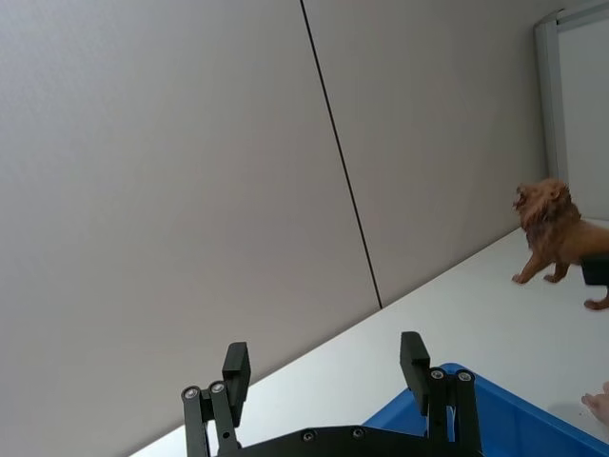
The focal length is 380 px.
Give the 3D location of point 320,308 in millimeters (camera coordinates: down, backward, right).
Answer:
(128, -559, 20)

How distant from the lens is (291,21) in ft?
1.564

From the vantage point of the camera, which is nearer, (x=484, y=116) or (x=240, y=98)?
(x=240, y=98)

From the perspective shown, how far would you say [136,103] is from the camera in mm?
414

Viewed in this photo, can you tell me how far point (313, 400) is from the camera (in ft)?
1.500

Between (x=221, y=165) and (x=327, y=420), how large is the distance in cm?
32.6

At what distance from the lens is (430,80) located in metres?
0.583

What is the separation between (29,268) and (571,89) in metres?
0.825

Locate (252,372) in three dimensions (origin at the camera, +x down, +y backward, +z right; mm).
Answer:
(209, -523, -75)

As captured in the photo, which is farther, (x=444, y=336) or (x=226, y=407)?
(x=444, y=336)

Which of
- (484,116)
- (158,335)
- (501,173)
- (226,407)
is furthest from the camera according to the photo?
(501,173)

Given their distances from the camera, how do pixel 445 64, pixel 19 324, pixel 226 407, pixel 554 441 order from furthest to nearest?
pixel 445 64 > pixel 19 324 > pixel 554 441 > pixel 226 407

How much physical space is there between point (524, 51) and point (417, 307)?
0.491 metres

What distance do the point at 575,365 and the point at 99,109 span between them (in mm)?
581

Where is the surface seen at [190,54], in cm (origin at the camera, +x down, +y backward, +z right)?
(-19.5, -43.1, -13.4)

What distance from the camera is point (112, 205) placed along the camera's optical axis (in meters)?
0.419

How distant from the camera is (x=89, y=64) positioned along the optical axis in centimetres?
39.0

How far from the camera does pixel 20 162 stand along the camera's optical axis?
377 mm

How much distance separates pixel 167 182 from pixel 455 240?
48.6cm

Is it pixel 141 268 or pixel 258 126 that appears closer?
pixel 141 268

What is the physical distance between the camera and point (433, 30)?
0.570 meters

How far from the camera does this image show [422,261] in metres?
0.634

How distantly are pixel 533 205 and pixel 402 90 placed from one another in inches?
14.57
